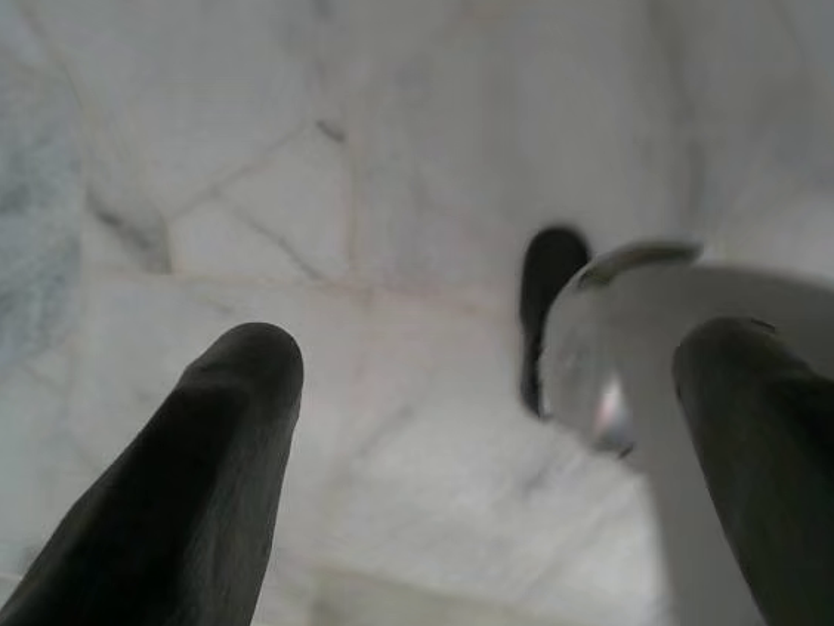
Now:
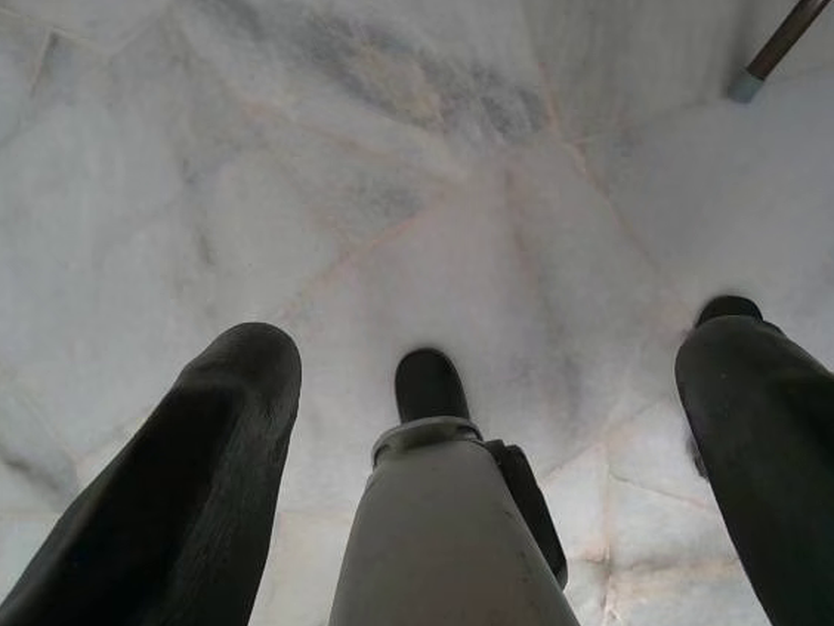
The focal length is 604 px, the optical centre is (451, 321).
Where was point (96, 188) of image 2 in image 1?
out of view
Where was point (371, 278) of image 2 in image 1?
[494, 41]
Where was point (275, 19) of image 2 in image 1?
out of view
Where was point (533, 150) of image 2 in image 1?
out of view
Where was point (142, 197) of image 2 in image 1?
out of view
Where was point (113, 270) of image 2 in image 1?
[221, 15]
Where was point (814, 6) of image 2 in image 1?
out of view
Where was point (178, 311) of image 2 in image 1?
[286, 64]
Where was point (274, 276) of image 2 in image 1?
[391, 31]
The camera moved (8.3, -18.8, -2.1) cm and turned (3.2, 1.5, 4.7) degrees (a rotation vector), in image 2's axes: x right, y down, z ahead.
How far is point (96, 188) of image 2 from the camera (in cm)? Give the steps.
Same point in image 1: out of view, so can't triangulate
Estimated depth ~ 59.4 cm
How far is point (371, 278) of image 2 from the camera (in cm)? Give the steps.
Same point in image 1: (494, 41)
Lens distortion: small
Corrected for the turn = (494, 41) rotated by (-3.2, -1.5, -4.7) degrees = (456, 79)
Parallax in y = 79 - 278 = -199 px
Pixels from centre = 79 - 321 = -242 px
Depth = (focal length * move down - pixels from centre * move ahead) / parallax = (604 * (-18.8) - (-242) * (-2.1)) / (-199) = (-11355.2 - 508.2) / (-199) = -11863.4 / (-199) = 59.6 cm
